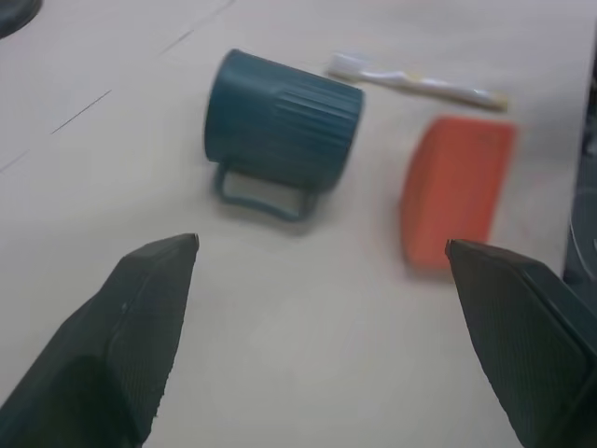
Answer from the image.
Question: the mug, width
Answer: 8.9 cm.

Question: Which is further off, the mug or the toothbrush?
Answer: The toothbrush.

